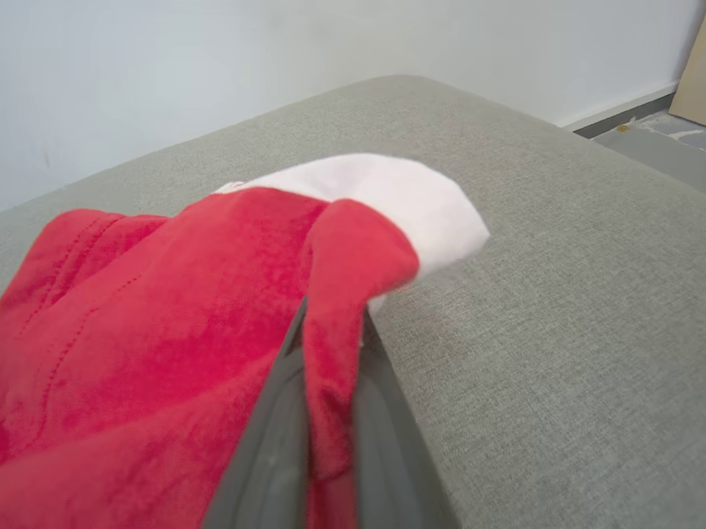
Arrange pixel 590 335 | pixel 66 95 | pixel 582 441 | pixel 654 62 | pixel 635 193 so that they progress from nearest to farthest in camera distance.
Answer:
pixel 582 441, pixel 590 335, pixel 635 193, pixel 66 95, pixel 654 62

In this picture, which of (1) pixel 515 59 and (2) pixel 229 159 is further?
(1) pixel 515 59

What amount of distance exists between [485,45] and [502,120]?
16.70 inches

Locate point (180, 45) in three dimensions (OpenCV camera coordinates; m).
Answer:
(-0.232, -0.295, 0.494)

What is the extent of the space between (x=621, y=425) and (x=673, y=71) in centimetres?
110.8

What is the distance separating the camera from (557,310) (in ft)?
0.54

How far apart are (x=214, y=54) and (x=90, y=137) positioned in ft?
0.69

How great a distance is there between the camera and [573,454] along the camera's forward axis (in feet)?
0.40

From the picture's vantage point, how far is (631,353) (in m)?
0.14

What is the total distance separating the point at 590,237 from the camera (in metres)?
0.20

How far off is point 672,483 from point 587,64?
34.96 inches

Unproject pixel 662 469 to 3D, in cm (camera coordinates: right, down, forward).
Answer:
(10.4, 6.8, 11.3)

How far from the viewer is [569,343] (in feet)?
0.50

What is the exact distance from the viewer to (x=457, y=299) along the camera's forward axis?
7.04 inches

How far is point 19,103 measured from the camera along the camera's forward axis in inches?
17.92

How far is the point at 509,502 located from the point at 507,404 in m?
0.04

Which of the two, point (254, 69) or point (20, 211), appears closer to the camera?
point (20, 211)

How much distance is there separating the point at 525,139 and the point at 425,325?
205 mm

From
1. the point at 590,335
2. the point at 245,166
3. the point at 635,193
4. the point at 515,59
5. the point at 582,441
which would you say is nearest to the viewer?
the point at 582,441

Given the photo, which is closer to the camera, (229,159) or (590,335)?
(590,335)

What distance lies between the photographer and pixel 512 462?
0.12 meters

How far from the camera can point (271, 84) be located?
56.0 centimetres

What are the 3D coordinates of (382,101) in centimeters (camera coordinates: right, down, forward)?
(3.1, -18.0, 41.0)
